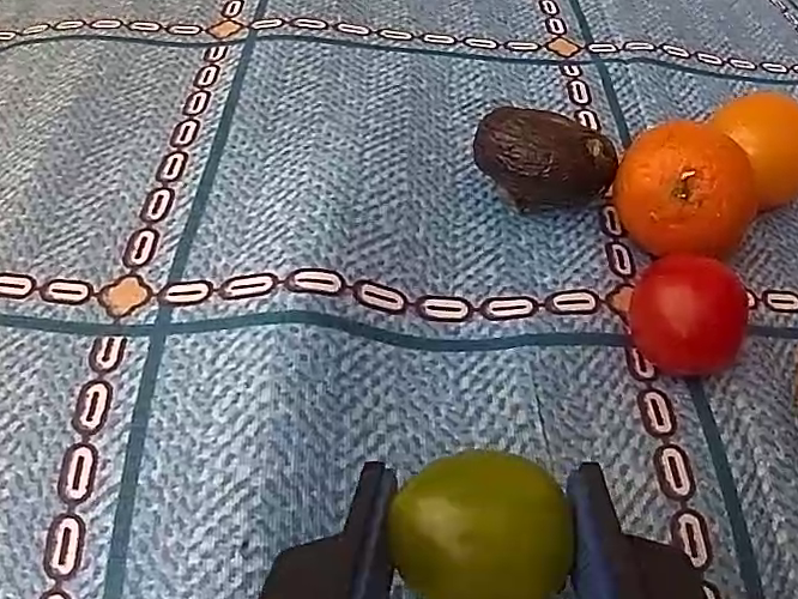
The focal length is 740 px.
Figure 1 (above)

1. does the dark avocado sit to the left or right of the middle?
right
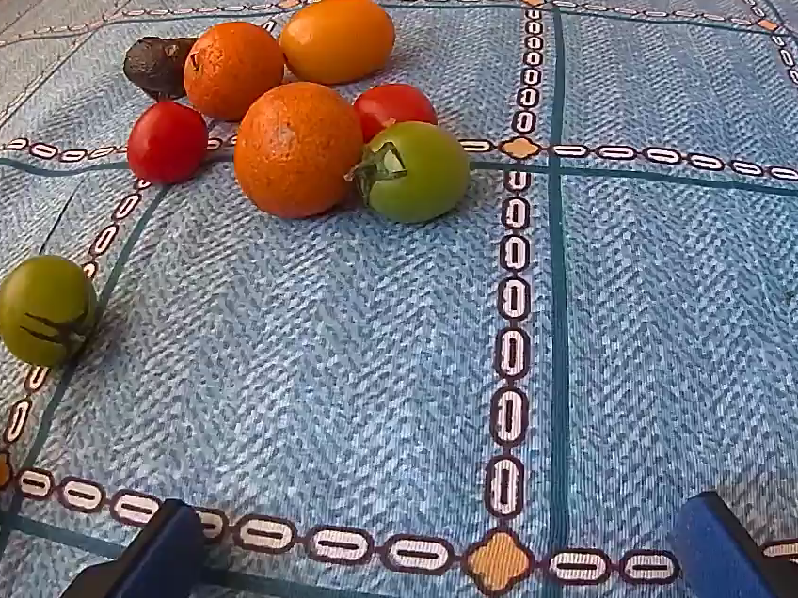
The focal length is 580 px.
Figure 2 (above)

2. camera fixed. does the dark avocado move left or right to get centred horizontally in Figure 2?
right
